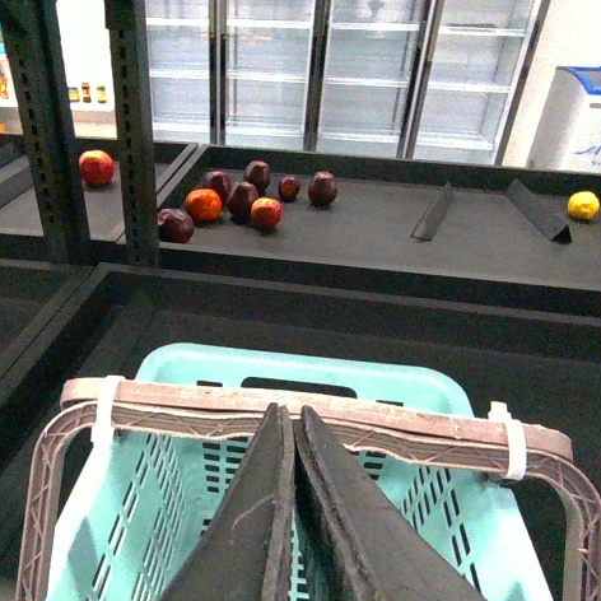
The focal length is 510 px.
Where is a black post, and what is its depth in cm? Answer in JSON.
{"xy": [125, 19], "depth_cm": 66.7}
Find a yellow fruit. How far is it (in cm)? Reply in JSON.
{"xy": [583, 204], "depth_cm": 131.2}
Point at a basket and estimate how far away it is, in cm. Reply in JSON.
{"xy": [148, 490], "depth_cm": 41.6}
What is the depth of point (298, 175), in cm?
158.7
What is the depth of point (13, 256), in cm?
98.2
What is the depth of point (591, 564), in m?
0.238
